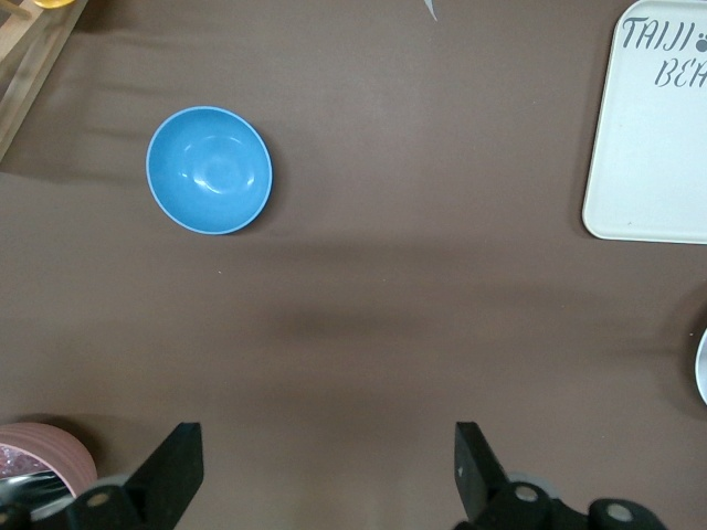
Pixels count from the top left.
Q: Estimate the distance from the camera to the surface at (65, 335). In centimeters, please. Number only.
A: 55.2
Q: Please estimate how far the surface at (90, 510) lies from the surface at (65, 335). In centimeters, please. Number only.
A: 55.4
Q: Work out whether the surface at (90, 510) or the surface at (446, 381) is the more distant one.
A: surface at (446, 381)
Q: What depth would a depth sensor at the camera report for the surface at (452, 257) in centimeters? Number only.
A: 53.3
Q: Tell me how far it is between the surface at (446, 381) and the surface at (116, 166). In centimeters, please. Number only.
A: 49.3
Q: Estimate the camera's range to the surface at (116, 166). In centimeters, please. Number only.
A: 50.2
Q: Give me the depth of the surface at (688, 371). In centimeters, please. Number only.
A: 57.4
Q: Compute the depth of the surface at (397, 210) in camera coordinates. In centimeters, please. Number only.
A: 51.8
